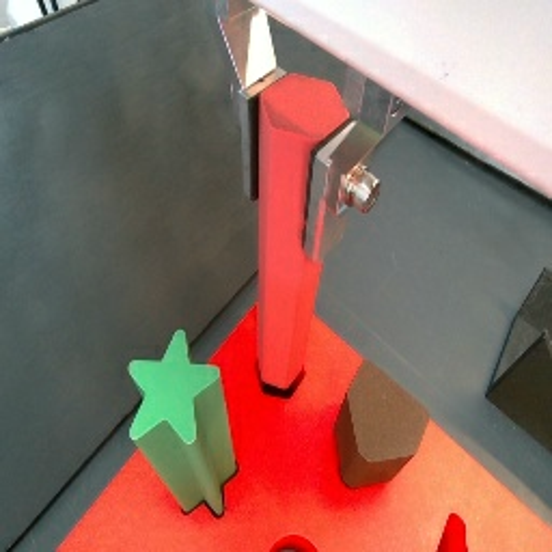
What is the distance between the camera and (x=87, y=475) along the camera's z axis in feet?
0.817

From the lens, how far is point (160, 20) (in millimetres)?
274

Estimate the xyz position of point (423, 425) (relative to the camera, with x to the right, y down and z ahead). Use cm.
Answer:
(7.9, 5.6, 17.1)

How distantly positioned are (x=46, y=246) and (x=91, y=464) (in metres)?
0.125

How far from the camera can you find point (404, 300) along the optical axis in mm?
329

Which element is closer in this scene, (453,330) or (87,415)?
(87,415)

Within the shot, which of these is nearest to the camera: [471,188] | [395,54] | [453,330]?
[395,54]

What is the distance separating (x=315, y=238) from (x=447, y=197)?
33.5cm

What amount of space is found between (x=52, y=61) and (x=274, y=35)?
0.666ft

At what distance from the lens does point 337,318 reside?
1.042 feet

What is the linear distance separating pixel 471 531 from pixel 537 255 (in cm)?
27.2

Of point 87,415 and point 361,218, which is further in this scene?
point 361,218

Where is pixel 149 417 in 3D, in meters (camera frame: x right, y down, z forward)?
(-0.042, 0.037, 0.118)

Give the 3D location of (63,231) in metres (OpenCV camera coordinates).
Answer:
(-0.145, -0.025, 0.236)

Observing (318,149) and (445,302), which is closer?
(318,149)

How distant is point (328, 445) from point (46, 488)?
0.647ft

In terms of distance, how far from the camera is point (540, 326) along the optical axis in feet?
1.007

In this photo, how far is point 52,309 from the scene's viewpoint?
0.233 m

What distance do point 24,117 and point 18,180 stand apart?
3.2 centimetres

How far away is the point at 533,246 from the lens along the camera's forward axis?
36.5 centimetres

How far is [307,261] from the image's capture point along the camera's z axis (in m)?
0.153

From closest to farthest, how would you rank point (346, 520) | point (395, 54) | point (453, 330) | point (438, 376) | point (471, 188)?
point (395, 54)
point (346, 520)
point (438, 376)
point (453, 330)
point (471, 188)

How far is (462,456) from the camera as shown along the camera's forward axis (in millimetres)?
213
